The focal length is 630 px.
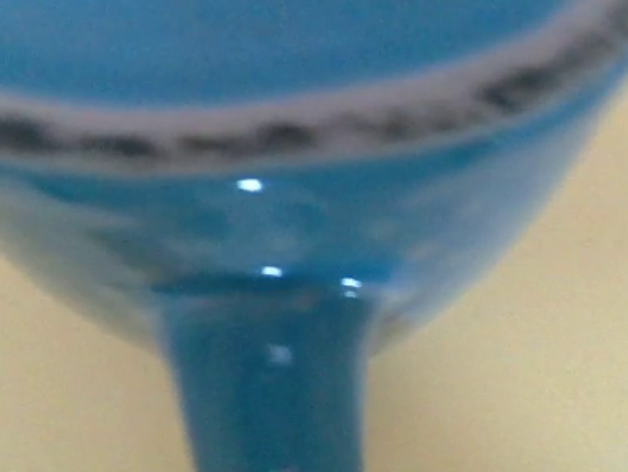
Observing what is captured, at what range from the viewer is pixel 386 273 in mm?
130

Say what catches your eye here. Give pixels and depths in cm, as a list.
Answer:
- blue mug [270,131]: 12.9 cm

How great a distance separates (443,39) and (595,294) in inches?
2.54

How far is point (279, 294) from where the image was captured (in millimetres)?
116

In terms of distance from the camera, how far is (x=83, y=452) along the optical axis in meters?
0.125

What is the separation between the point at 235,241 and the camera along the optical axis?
0.394ft

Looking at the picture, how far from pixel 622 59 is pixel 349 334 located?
0.089 m

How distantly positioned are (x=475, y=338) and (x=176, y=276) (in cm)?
6.4

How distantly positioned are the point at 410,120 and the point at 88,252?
0.071m

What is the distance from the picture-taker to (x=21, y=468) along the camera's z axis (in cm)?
12.4

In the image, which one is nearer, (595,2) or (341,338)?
(341,338)

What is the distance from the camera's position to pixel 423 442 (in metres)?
0.128

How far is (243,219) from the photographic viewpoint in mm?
121

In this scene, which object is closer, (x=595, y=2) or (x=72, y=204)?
(x=72, y=204)

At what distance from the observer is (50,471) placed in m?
0.124

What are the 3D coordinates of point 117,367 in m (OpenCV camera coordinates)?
(-0.041, 0.028, 0.129)

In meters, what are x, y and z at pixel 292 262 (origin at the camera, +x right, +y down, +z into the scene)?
(-0.004, 0.005, 0.122)
